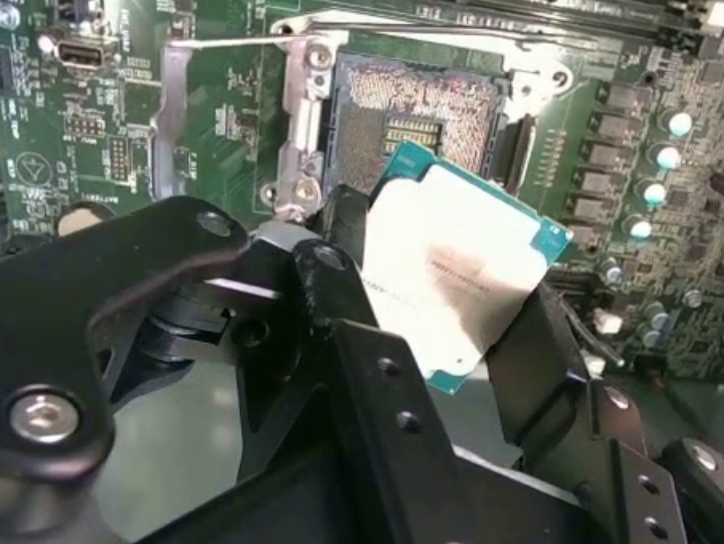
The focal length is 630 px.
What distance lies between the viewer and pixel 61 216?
0.237 metres

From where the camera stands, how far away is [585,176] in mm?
230

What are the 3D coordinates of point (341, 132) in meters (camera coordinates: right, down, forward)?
(-0.007, -0.049, 0.225)

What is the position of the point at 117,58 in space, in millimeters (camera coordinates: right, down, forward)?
(-81, -71, 218)

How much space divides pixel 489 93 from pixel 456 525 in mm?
181

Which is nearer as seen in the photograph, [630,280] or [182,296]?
[182,296]

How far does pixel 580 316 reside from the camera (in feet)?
0.842

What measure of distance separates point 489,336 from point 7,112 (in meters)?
0.184

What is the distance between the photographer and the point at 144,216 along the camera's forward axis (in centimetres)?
9.9

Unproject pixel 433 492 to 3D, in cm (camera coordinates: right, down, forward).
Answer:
(0.8, 2.4, 6.8)

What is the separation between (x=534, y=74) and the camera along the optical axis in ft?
0.711

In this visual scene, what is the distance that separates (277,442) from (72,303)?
0.115 feet

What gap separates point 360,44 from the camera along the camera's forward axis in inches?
8.44

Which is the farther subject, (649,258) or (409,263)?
(649,258)

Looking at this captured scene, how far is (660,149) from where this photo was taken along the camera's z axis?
0.224 m

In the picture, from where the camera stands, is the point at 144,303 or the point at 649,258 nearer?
the point at 144,303

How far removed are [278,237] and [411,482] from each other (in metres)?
0.066

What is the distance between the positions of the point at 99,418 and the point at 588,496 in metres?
0.068

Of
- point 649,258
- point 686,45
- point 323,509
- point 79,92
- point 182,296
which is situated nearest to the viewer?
point 323,509

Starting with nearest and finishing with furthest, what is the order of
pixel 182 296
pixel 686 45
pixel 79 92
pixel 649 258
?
1. pixel 182 296
2. pixel 686 45
3. pixel 79 92
4. pixel 649 258

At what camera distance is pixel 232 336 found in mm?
106

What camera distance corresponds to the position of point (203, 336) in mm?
104

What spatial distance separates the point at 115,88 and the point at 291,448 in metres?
0.173
